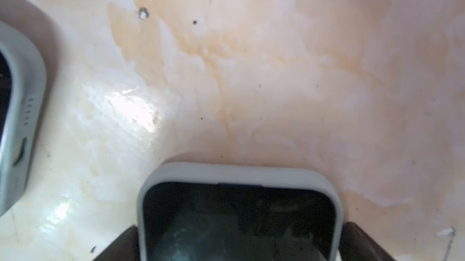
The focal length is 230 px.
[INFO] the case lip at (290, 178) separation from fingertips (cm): 3.6
